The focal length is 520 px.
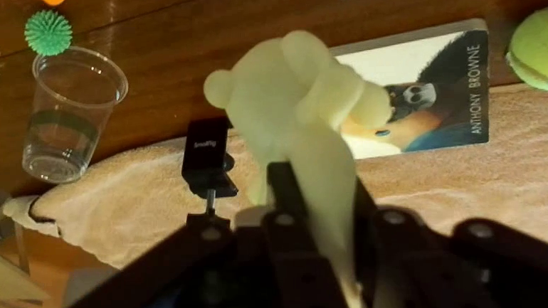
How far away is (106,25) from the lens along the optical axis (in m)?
0.444

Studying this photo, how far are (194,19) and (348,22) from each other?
12.7 centimetres

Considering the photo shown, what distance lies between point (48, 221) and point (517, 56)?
639mm

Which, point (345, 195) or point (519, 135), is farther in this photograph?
point (519, 135)

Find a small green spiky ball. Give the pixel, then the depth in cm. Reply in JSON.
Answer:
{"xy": [48, 32], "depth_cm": 41.7}

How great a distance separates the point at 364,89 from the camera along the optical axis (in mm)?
176

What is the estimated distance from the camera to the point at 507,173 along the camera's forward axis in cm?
61.5

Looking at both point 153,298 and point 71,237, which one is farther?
point 71,237

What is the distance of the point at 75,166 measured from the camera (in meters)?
0.454

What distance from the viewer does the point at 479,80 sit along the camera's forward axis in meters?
0.470

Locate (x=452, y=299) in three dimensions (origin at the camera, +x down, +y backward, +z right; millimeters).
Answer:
(25, -97, 31)

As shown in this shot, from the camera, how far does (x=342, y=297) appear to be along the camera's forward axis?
3.77 inches

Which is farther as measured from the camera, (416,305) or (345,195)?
(345,195)

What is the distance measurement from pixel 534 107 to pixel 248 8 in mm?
287

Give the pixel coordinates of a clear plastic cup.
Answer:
(64, 127)

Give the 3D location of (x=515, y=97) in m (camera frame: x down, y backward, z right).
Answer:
(-0.052, -0.503, 0.219)

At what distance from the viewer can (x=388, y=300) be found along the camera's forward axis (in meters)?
0.120

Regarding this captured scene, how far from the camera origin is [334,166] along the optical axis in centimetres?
15.2

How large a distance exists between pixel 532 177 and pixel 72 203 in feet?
1.901
